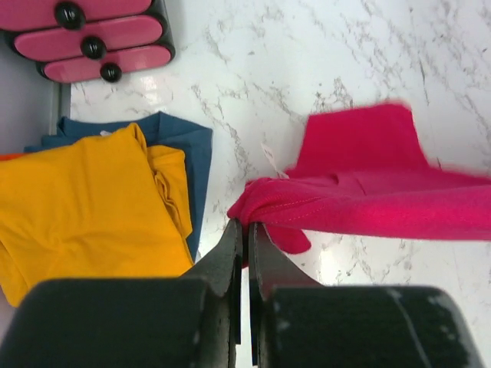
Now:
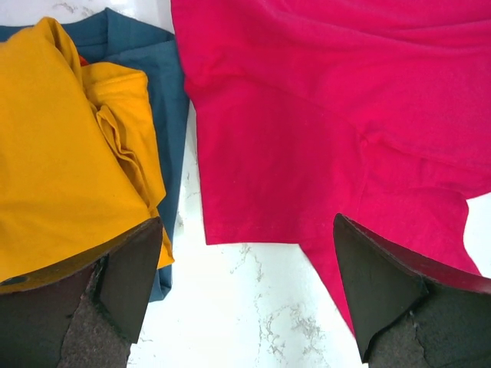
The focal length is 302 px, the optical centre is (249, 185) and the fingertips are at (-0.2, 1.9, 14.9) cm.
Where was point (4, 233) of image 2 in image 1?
[88, 251]
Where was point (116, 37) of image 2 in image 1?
[164, 128]
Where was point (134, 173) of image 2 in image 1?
[174, 214]
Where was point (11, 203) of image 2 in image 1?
[95, 232]
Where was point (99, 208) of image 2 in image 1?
[151, 237]
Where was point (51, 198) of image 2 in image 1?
[121, 230]
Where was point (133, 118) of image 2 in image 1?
[175, 179]
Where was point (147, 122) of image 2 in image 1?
[183, 181]
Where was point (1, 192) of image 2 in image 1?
[90, 225]
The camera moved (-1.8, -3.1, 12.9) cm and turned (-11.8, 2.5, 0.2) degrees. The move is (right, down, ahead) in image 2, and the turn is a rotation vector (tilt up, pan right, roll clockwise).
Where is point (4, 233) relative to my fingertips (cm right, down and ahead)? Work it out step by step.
Same point in image 1: (88, 251)
Lens distortion: small
With the camera's turn undone = (88, 251) rotated by (11.8, -2.5, -0.2) degrees = (75, 189)
Shift in x = 75 - 4 = 71 px
Pixels from centre = 75 - 249 = -174 px
Depth = (focal length · move right - pixels from centre · move ahead) / shift = (302 · (-1.8) - (-174) · 12.9) / 71 = (-543.6 - (-2244.6)) / 71 = 1701 / 71 = 24.0 cm
Right of the camera ≈ -19.8 cm
Down from the camera ≈ 3.9 cm
Offset = (right, down, depth) - fingertips = (-19.8, 3.9, 24.0) - (-0.2, 1.9, 14.9) = (-19.6, 2.0, 9.1) cm
Would the fingertips close on that exact spot? no
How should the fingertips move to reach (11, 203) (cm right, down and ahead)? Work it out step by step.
Same point in image 1: (95, 232)
Lens distortion: small
With the camera's turn undone = (95, 232) rotated by (11.8, -2.5, -0.2) degrees = (80, 170)
Shift in x = 80 - 11 = 69 px
Pixels from centre = 80 - 249 = -169 px
Depth = (focal length · move right - pixels from centre · move ahead) / shift = (302 · (-1.8) - (-169) · 12.9) / 69 = (-543.6 - (-2180.1)) / 69 = 1636.5 / 69 = 23.7 cm
Right of the camera ≈ -19.0 cm
Down from the camera ≈ 1.5 cm
Offset = (right, down, depth) - fingertips = (-19.0, 1.5, 23.7) - (-0.2, 1.9, 14.9) = (-18.8, -0.4, 8.8) cm
Would the fingertips close on that exact spot? no
